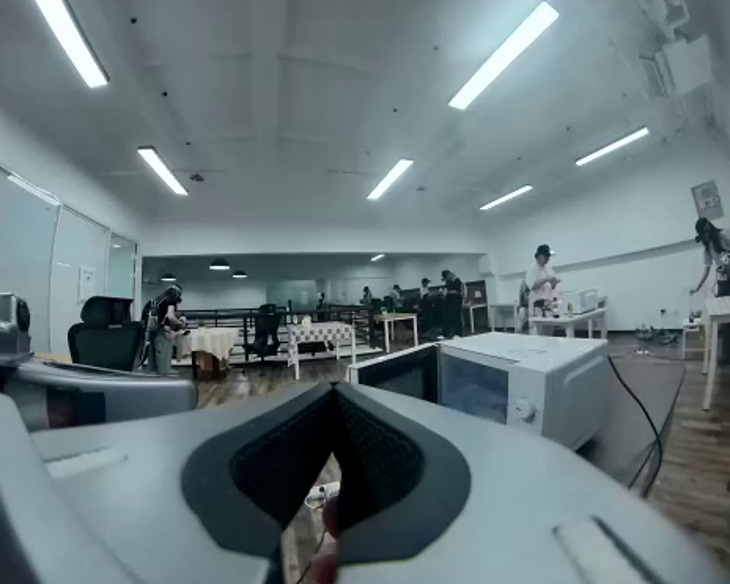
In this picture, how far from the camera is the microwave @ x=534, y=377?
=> 0.41 metres
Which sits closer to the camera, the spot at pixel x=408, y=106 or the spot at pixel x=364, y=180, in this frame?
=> the spot at pixel x=408, y=106
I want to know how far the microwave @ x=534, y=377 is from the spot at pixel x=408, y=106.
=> 3.46 metres
